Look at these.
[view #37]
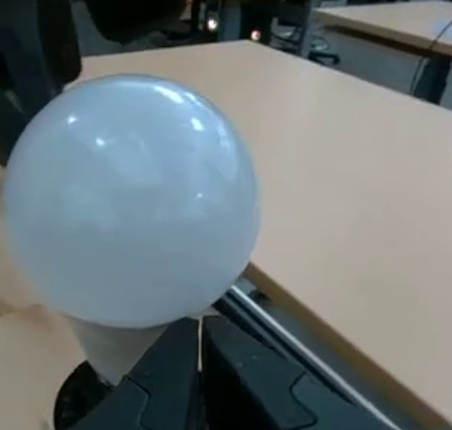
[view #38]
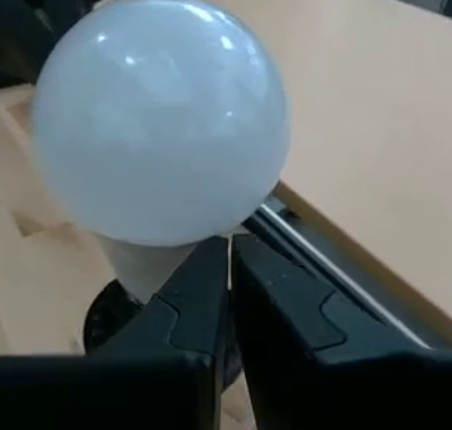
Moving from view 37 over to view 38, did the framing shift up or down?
down
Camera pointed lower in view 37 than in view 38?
no
